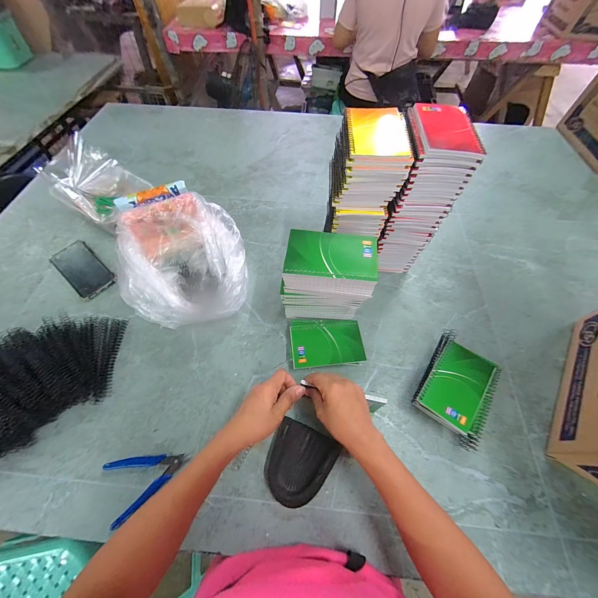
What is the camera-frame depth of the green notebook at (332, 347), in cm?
48.1
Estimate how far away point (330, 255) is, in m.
0.38
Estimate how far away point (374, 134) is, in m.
0.38
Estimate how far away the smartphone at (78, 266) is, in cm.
59.4
